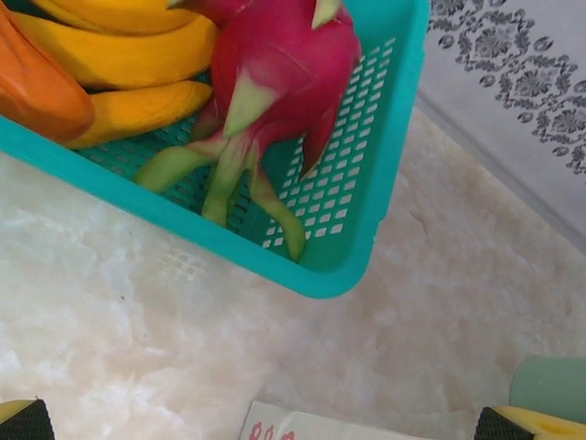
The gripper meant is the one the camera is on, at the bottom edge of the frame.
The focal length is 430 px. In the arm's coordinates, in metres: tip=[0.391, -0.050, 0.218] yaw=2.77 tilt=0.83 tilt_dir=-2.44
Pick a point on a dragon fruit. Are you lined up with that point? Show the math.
Dragon fruit: pixel (267, 66)
Where the gripper would land if it went straight down: (112, 393)
Gap right in the picture ≈ 0.056 m
Gap up in the picture ≈ 0.187 m
Picture right, in the arm's axes = (cos(yaw), sin(yaw)) = (cos(2.77), sin(2.77)) = (-0.932, 0.363)
Picture up, in the arm's axes = (-sin(yaw), cos(yaw)) = (-0.363, -0.932)
Move = gap right × picture right + gap up × picture up = 0.056 × (-0.932, 0.363) + 0.187 × (-0.363, -0.932) = (-0.120, -0.154) m
New position = tip + move = (0.391, -0.050) + (-0.120, -0.154) = (0.271, -0.204) m
Distance to move = √((-0.120)² + (-0.154)²) = 0.195 m
Lined up (within 0.02 m)? 0.195 ≥ 0.02, so no
